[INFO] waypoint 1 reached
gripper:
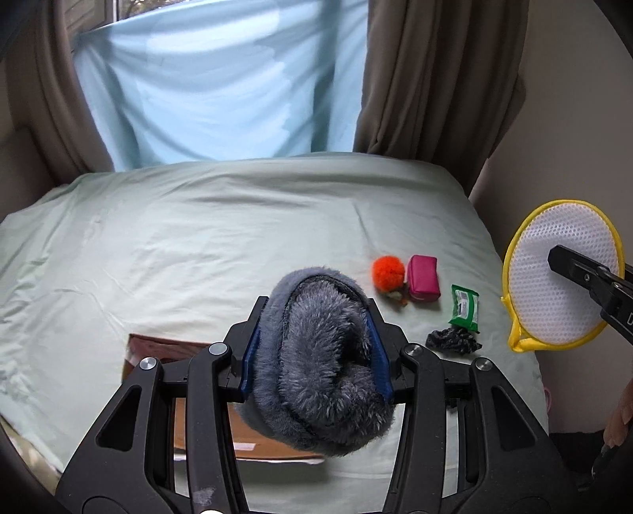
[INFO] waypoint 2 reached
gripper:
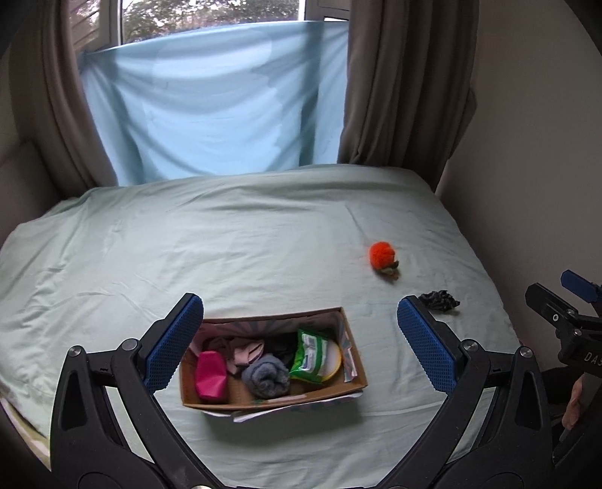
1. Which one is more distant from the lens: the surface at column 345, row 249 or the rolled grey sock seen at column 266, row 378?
The surface at column 345, row 249.
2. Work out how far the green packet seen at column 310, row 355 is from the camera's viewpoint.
About 15.2 in.
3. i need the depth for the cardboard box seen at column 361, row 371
About 13.4 in.
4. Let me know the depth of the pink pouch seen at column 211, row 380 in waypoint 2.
About 13.3 in.
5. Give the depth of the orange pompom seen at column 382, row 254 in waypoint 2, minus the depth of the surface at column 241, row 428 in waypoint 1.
10.7 in.
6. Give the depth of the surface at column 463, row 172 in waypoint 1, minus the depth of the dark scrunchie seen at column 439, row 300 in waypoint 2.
11.8 in.
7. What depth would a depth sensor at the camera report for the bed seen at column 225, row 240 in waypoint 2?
About 25.2 in.
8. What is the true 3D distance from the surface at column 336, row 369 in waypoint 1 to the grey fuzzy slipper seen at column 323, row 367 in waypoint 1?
About 0.2 in.
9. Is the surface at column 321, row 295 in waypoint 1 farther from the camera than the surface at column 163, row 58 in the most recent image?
Nope.
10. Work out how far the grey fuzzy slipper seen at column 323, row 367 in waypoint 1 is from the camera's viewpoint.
About 3.0 in.
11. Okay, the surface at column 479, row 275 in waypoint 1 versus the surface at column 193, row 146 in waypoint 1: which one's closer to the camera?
The surface at column 479, row 275 in waypoint 1.
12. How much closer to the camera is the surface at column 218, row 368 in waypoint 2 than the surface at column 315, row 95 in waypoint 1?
16.6 in.
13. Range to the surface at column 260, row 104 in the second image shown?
About 33.4 in.
